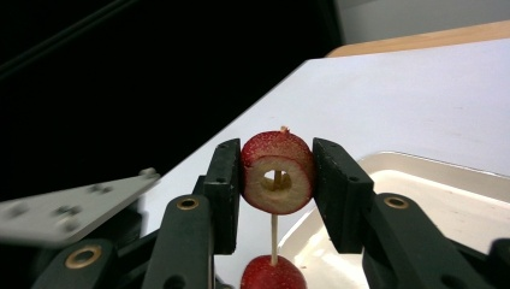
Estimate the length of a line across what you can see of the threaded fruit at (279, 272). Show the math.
Real span ≈ 2.9 cm
Opposite edges: (243, 272), (301, 272)
Apparent span = 301 - 243 = 58 px
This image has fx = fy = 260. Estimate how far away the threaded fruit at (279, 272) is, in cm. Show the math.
Distance = focal length * real span / apparent span = 260 * 2.9 / 58 = 13.0 cm
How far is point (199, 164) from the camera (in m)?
0.464
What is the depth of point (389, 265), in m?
0.063
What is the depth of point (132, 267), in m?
0.063
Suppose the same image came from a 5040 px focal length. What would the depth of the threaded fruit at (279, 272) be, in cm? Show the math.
Distance = focal length * real span / apparent span = 5040 * 2.9 / 58 = 252.0 cm
